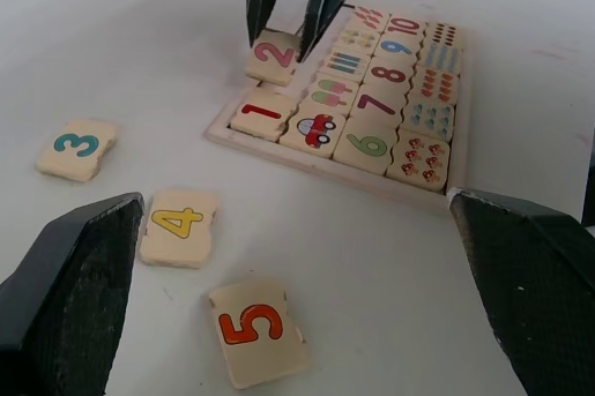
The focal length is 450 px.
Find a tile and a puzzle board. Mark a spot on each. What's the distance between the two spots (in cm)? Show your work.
Tile: at (263, 346), depth ~ 15.2 cm
Puzzle board: at (221, 133), depth ~ 23.9 cm
Offset across the image ~ 7.9 cm
Depth offset = 23.9 - 15.2 = 8.7 cm
Distance = sqrt(offset across the image**2 + depth offset**2) = sqrt(7.9**2 + 8.7**2) = 11.8 cm
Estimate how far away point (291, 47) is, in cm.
26.2
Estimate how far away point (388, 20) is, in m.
0.345
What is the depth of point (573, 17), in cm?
38.0
